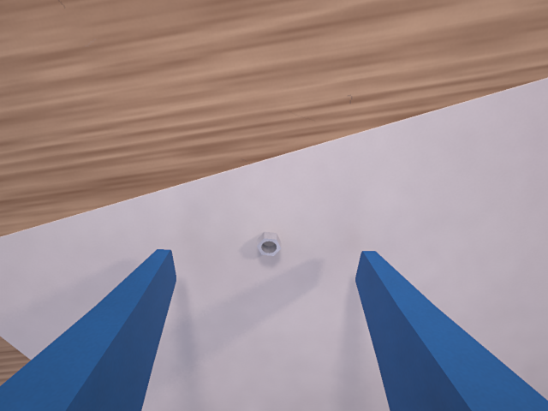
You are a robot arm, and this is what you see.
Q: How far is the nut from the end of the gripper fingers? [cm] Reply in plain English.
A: Straight-line range from the fingertips to the nut: 1.0 cm.
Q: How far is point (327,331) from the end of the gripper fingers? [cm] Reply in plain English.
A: Straight-line range from the fingertips to point (327,331): 7.3 cm.
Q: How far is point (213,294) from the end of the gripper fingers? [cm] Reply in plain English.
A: Straight-line range from the fingertips to point (213,294): 4.5 cm.
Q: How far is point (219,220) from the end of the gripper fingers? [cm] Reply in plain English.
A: Straight-line range from the fingertips to point (219,220): 2.9 cm.
